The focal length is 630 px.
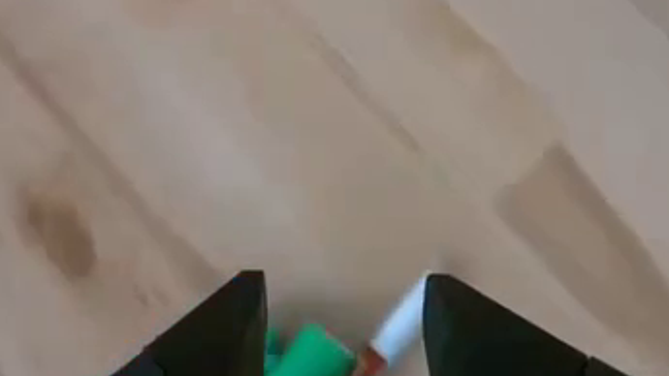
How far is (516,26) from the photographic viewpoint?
22.6 cm

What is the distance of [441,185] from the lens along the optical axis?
0.22 metres

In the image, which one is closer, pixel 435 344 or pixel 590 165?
pixel 435 344

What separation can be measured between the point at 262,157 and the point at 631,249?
0.13 meters

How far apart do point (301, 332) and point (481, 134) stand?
0.09 metres

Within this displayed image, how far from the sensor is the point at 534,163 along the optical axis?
0.22 m

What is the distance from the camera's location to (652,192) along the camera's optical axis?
21.3 cm

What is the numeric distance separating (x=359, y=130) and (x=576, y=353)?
0.15 meters

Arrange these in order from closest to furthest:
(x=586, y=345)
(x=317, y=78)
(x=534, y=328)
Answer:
(x=534, y=328) → (x=586, y=345) → (x=317, y=78)

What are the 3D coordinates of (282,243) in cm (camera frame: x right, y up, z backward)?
(-1.8, -1.9, -21.6)

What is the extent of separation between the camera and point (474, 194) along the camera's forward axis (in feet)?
0.71

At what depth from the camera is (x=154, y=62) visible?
231 millimetres

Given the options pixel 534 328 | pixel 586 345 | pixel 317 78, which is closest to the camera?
pixel 534 328

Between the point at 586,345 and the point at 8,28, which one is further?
the point at 8,28

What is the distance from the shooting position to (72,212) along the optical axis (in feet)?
0.73

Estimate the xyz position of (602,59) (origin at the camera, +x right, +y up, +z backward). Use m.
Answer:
(0.092, 0.044, -0.222)

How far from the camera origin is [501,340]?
3.17 inches

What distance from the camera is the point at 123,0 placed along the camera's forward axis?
0.24 m

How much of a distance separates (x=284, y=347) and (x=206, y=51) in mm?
110

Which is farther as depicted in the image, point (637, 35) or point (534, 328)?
point (637, 35)

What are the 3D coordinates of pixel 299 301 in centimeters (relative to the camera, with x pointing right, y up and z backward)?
(-1.2, -3.9, -21.3)

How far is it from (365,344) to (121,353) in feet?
0.28

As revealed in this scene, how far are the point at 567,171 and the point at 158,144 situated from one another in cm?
14.3
